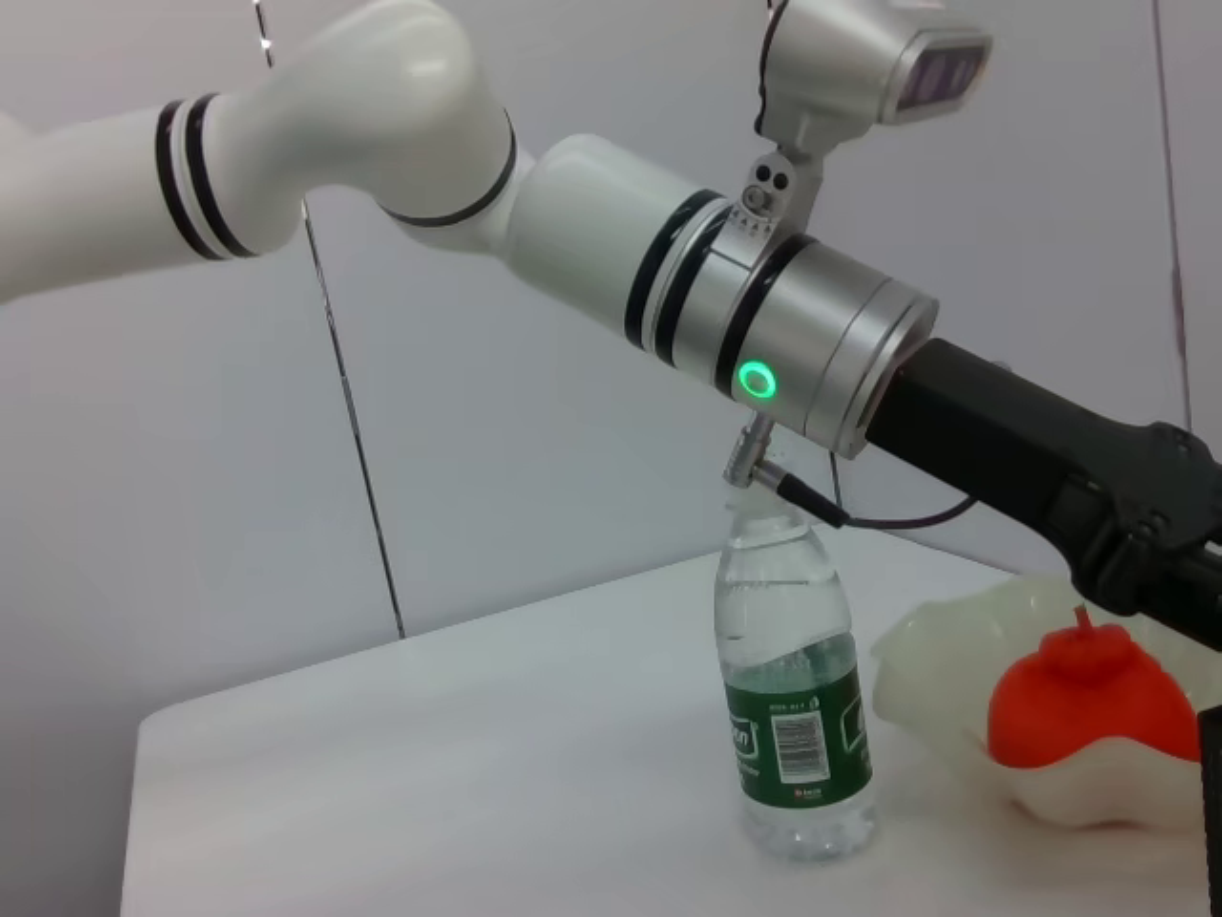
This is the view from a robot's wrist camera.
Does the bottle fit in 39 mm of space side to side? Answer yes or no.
no
